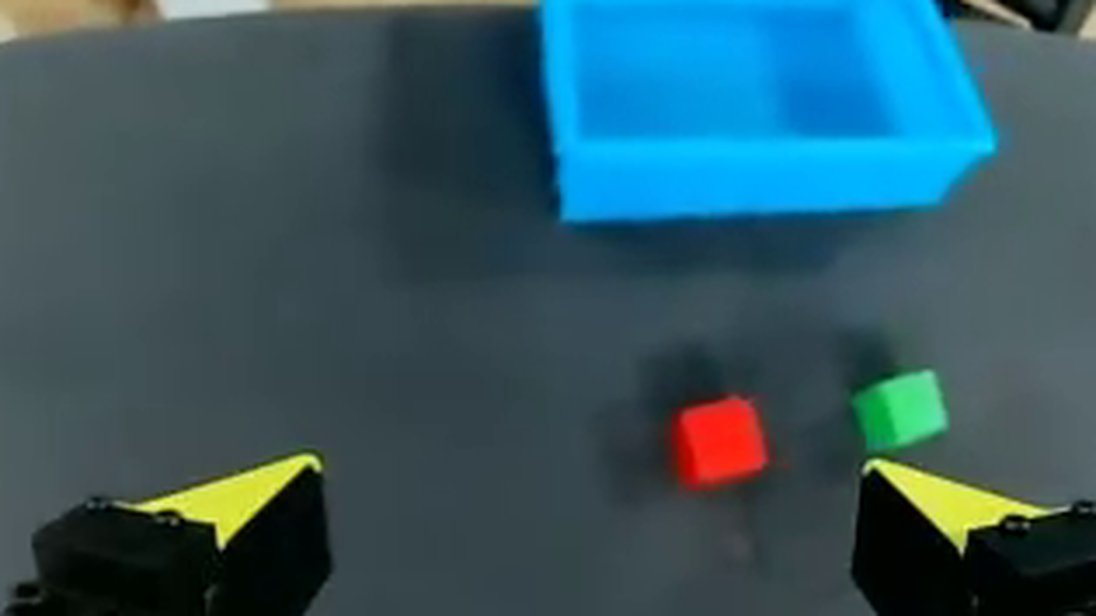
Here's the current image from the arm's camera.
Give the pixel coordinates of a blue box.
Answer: (781,175)
